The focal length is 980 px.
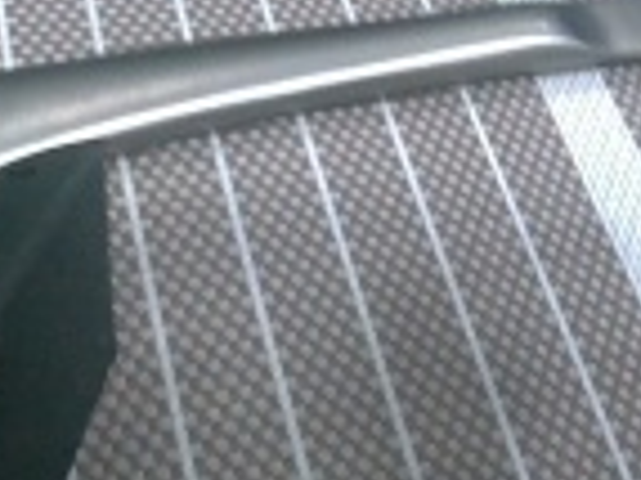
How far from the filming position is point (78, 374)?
0.085m

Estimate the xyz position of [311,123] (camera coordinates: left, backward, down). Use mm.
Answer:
(1, -137, -17)

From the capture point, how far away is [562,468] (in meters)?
0.119

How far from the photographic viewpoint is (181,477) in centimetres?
11.1

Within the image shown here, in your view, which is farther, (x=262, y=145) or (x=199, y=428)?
(x=262, y=145)

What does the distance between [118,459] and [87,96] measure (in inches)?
1.91

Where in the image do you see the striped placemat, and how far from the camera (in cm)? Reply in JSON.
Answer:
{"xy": [302, 388], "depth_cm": 11.8}

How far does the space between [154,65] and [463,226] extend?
48 mm

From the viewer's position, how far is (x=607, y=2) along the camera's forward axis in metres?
0.152

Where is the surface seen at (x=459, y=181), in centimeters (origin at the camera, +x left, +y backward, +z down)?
(-1.9, -13.6, -0.8)

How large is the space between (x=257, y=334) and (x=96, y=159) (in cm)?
3.8

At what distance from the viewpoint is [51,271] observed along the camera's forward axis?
79 millimetres

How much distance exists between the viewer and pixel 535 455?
0.390ft

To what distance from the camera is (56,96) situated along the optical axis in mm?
128

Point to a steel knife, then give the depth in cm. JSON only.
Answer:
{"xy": [414, 60], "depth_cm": 14.1}

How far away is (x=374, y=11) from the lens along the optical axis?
14.9 cm

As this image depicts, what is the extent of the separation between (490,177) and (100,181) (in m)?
0.065
